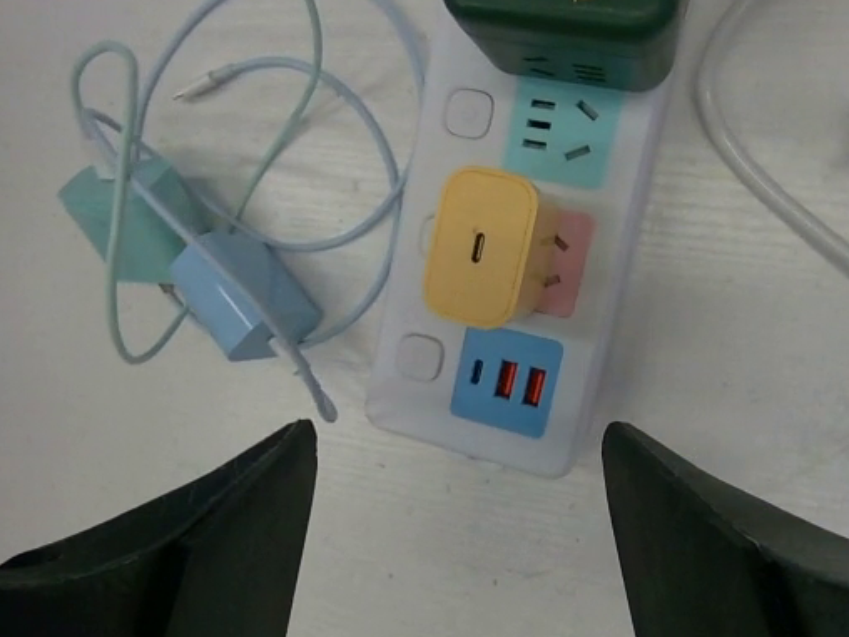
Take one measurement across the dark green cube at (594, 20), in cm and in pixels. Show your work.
Actual span ≈ 5.2 cm
Edge pixels: (455, 20), (677, 20)
Span in the image = 677 - 455 = 222 px
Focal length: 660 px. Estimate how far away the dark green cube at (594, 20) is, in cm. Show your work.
Distance from the camera = focal length * actual span / span in the image = 660 * 5.2 / 222 = 15.5 cm
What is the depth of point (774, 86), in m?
0.21
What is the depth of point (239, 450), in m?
0.29
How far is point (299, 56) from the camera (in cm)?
26.1
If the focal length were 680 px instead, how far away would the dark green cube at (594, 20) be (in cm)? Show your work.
Distance from the camera = focal length * actual span / span in the image = 680 * 5.2 / 222 = 15.9 cm
